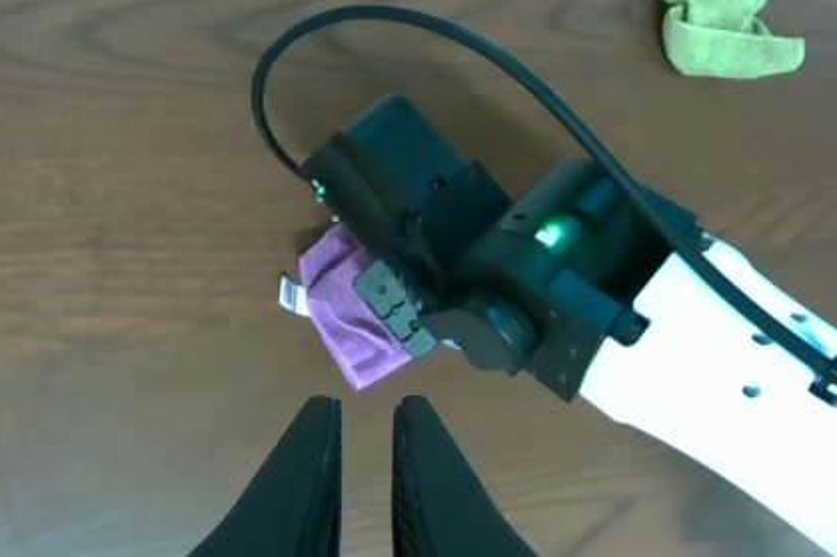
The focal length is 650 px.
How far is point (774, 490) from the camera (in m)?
0.21
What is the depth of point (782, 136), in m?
0.69
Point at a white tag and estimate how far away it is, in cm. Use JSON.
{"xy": [292, 298], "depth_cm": 48.9}
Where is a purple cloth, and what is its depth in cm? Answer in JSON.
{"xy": [368, 354], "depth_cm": 46.0}
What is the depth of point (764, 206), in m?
0.65
